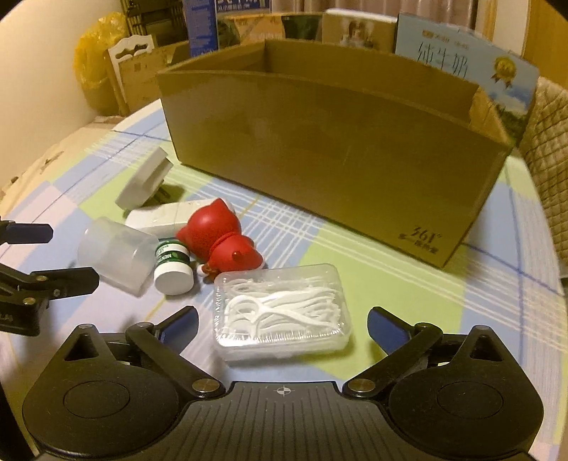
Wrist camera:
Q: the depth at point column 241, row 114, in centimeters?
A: 21 cm
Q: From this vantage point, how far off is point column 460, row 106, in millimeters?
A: 250 mm
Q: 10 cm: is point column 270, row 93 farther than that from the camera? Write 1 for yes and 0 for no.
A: 1
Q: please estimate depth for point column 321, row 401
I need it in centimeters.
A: 5 cm
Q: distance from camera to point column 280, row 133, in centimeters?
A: 20 cm
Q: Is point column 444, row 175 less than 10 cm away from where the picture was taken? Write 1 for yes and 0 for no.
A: 0
